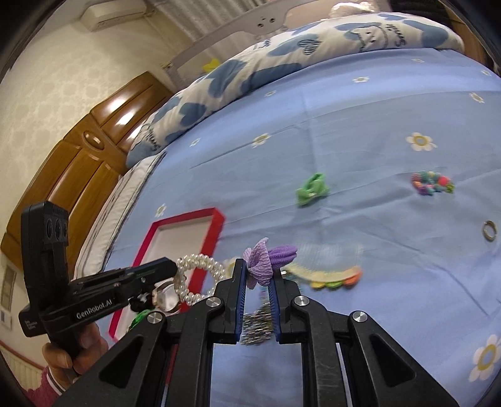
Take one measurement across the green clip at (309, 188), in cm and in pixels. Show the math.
Physical size: about 4.1 cm
Opposite edges: (296, 195), (324, 182)
Apparent size = sqrt((324 - 296)^2 + (195 - 182)^2) = 31 px
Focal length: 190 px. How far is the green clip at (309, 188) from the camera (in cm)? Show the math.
Depth = focal length * physical size / apparent size = 190 * 4.1 / 31 = 25.1 cm
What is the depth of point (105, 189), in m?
0.87
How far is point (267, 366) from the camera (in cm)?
14.7
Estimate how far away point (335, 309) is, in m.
0.15
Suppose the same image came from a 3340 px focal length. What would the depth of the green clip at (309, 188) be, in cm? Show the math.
Depth = focal length * physical size / apparent size = 3340 * 4.1 / 31 = 441.7 cm
